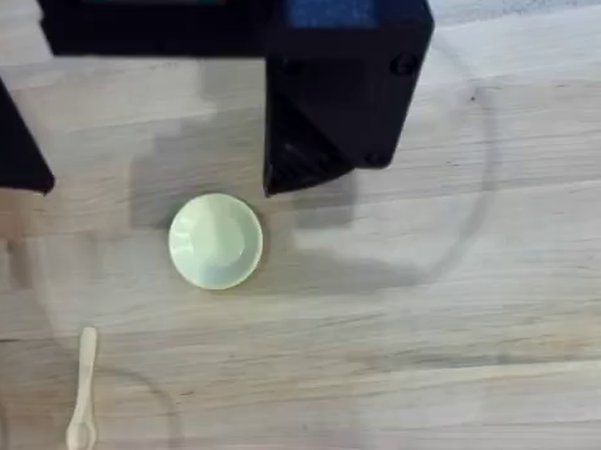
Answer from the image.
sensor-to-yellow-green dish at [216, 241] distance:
39.3 cm
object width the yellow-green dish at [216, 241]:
8.1 cm
